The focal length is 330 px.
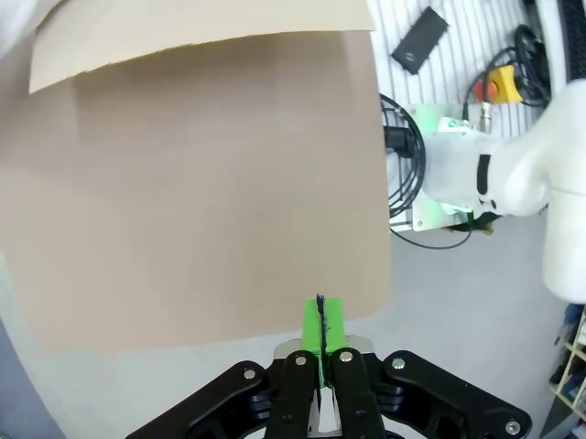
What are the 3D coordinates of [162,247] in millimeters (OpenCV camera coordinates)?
(-180, 17, 412)

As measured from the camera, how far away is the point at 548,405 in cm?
208.2

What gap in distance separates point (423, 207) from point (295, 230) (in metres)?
0.302

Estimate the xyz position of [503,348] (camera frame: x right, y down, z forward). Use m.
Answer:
(1.285, 0.716, 1.709)

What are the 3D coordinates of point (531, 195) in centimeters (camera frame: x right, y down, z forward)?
(31.7, -5.4, 36.9)

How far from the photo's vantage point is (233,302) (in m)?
0.448

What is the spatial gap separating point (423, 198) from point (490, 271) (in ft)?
4.047

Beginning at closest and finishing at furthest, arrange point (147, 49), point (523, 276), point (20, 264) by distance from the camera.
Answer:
1. point (147, 49)
2. point (20, 264)
3. point (523, 276)

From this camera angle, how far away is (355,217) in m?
0.446

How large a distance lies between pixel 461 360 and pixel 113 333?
5.983ft

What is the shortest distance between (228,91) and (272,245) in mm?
208

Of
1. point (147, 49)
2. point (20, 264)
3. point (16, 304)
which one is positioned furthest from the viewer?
point (16, 304)

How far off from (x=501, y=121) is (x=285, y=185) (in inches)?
20.28

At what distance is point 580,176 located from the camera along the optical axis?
0.258 meters

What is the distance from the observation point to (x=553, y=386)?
6.593 ft

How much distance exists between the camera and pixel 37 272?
1.267 feet

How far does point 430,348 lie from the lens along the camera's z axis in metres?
1.577

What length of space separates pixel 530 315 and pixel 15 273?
236.6cm

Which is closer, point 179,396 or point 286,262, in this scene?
point 286,262

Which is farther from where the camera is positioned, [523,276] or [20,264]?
[523,276]

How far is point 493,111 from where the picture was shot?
0.577 metres

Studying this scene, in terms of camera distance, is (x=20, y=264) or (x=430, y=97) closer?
(x=20, y=264)

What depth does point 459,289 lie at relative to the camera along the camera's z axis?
1.517 m
